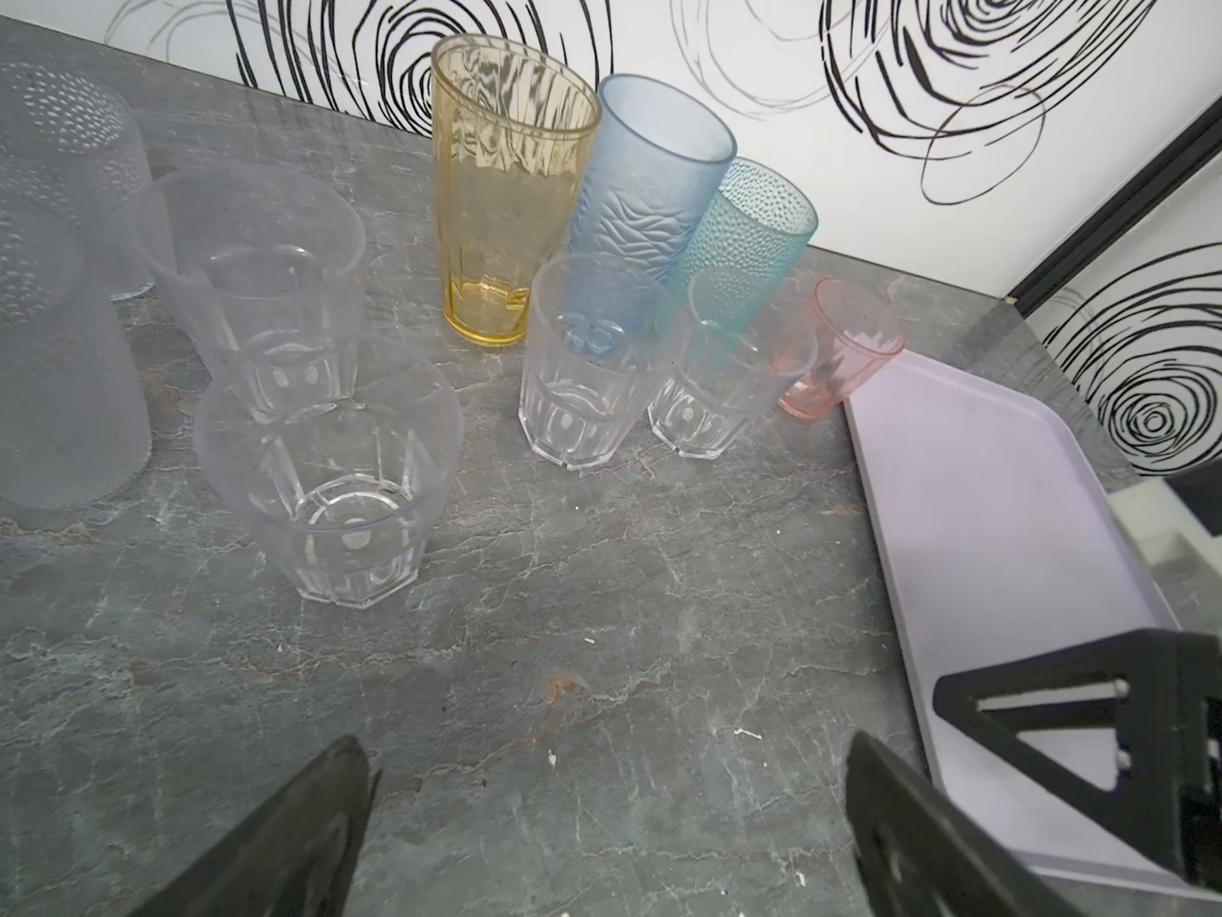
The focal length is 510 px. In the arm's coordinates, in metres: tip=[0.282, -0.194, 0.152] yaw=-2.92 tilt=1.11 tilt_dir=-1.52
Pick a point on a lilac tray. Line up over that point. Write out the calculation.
Lilac tray: at (1013, 575)
Going straight down, the gripper lands at: (484, 817)
Offset right in the image: about 0.374 m
Offset up in the image: about 0.145 m
Image right, in the arm's axes = (cos(yaw), sin(yaw)) = (cos(-2.92), sin(-2.92)) = (-0.976, -0.220)
Image up, in the arm's axes = (-sin(yaw), cos(yaw)) = (0.220, -0.976)
Move = offset right * image right + offset up * image up = 0.374 * (-0.976, -0.220) + 0.145 * (0.220, -0.976) = (-0.333, -0.224) m
Goal = tip + move = (0.282, -0.194) + (-0.333, -0.224) = (-0.051, -0.418) m
Distance to move = sqrt((-0.333)^2 + (-0.224)^2) = 0.401 m
Lined up before the move (within 0.02 m)? 0.401 >= 0.02, so no
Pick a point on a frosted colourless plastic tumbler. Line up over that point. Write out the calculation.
Frosted colourless plastic tumbler: at (10, 383)
Going straight down, the gripper lands at: (484, 817)
Offset right in the image: about -0.174 m
Offset up in the image: about 0.104 m
Image right, in the arm's axes = (cos(yaw), sin(yaw)) = (cos(-2.92), sin(-2.92)) = (-0.976, -0.220)
Image up, in the arm's axes = (-sin(yaw), cos(yaw)) = (0.220, -0.976)
Move = offset right * image right + offset up * image up = -0.174 * (-0.976, -0.220) + 0.104 * (0.220, -0.976) = (0.193, -0.063) m
Goal = tip + move = (0.282, -0.194) + (0.193, -0.063) = (0.475, -0.257) m
Distance to move = sqrt(0.193^2 + (-0.063)^2) = 0.203 m
Lined up before the move (within 0.02 m)? 0.203 >= 0.02, so no
